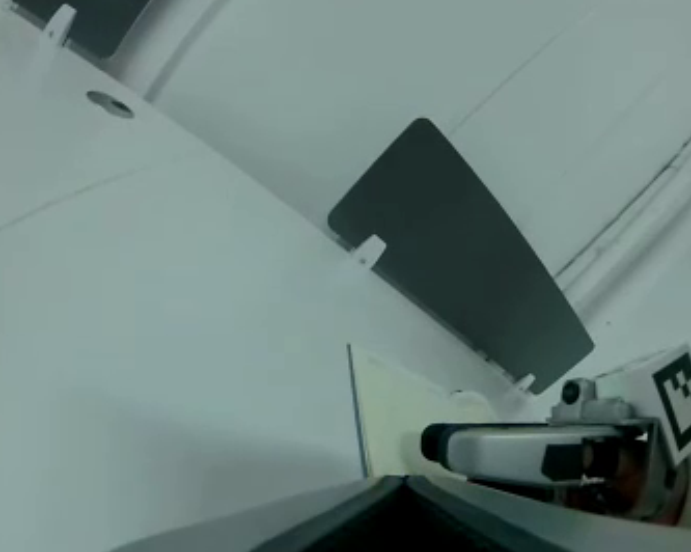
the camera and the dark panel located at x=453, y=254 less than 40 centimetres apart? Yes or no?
no
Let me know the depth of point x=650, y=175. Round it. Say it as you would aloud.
sixty-six centimetres
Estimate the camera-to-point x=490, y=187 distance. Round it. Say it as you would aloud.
sixty-six centimetres
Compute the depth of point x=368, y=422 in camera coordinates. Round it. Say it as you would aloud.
twenty-three centimetres
